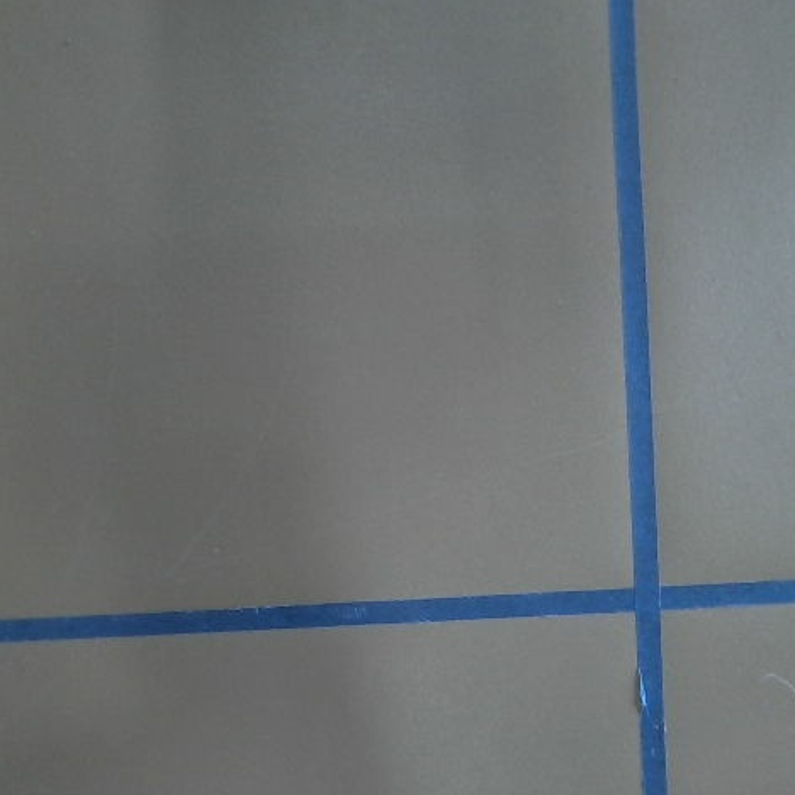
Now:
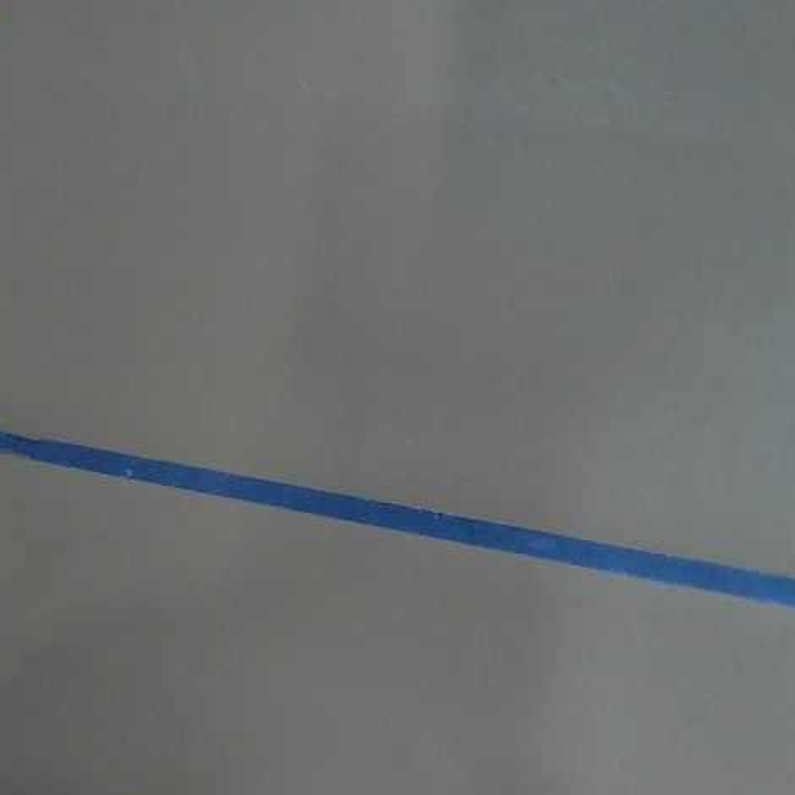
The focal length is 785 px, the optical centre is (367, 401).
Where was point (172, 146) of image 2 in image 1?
out of view
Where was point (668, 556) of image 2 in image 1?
[460, 597]
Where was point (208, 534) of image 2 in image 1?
[51, 677]
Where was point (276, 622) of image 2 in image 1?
[134, 740]
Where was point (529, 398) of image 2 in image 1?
[313, 488]
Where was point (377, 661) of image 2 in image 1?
[234, 750]
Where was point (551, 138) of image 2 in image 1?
[280, 246]
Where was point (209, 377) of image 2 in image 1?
[14, 533]
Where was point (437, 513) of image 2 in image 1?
[256, 608]
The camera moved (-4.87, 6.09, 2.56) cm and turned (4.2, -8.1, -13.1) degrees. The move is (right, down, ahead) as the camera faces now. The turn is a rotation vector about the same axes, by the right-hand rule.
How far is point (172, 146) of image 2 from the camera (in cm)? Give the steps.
In image 1: out of view, so can't triangulate
Depth ~ 33.2 cm
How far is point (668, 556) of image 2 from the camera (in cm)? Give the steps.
In image 1: (460, 597)
Lens distortion: small
With the camera's turn undone = (460, 597) rotated by (-4.2, 8.1, 13.1) degrees = (521, 694)
Parallax in x = 521 - 668 = -147 px
Pixels from centre = 521 - 367 = 154 px
Depth = (focal length * move right - pixels from centre * move ahead) / parallax = (785 * (-4.87) - 154 * 2.56) / (-147) = (-3822.95 - 394.24) / (-147) = -4217.19 / (-147) = 28.7 cm
